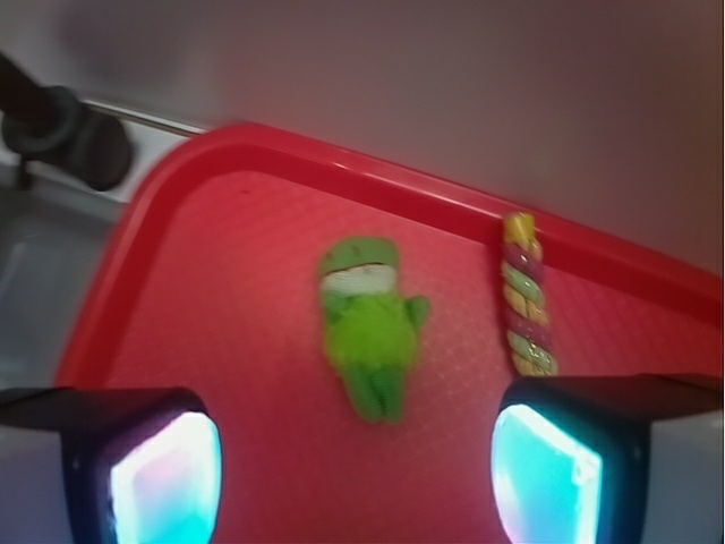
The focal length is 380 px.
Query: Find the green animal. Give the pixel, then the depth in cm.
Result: (370,325), 17.8 cm
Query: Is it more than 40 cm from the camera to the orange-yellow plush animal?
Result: I can't find the orange-yellow plush animal in this picture.
